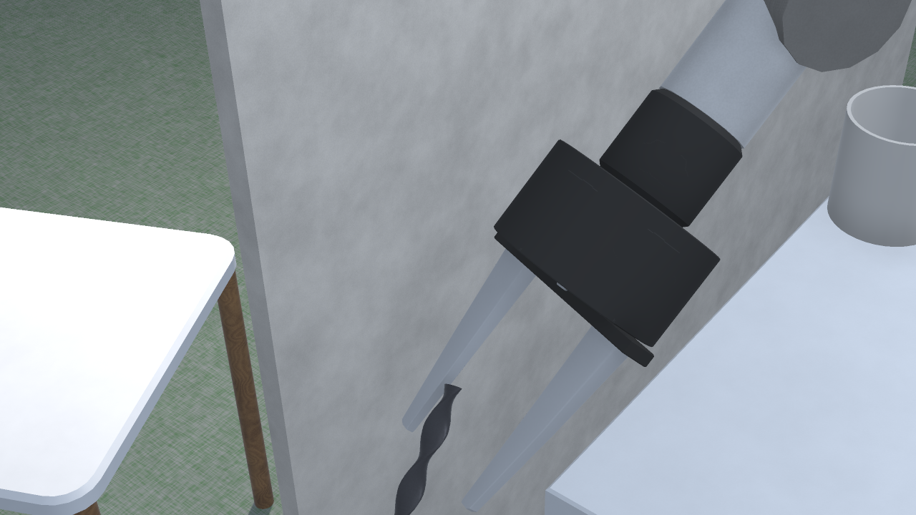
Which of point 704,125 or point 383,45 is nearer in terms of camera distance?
point 704,125

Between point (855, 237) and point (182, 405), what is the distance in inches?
48.69

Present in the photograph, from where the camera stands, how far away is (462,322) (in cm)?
54.1

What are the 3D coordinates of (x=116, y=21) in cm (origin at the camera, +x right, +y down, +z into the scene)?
(-81.5, -56.4, 297.7)

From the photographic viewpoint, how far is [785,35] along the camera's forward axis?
471 millimetres

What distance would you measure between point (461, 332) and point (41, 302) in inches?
40.02

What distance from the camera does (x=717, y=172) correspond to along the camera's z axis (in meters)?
0.486

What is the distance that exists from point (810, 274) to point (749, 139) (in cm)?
49.7

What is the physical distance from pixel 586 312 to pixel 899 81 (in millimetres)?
1601

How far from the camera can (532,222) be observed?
1.574 feet

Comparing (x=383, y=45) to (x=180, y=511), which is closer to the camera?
(x=383, y=45)

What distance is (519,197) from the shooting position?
49.6cm

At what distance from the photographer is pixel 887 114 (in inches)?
39.77

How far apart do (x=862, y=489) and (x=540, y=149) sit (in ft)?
1.456

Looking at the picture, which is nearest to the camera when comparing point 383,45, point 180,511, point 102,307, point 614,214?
point 614,214

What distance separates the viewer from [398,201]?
96.7 cm

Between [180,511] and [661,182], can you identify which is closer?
[661,182]

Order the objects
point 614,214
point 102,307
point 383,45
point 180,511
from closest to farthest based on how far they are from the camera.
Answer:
point 614,214 < point 383,45 < point 102,307 < point 180,511

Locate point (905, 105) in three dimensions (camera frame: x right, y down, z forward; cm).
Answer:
(35.9, -12.2, 100.2)

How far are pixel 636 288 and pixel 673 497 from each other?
355 millimetres

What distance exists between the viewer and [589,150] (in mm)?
1189

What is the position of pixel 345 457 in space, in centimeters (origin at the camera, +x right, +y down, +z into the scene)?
(-9.5, 16.8, 104.8)

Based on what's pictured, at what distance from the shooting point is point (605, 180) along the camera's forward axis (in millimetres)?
468
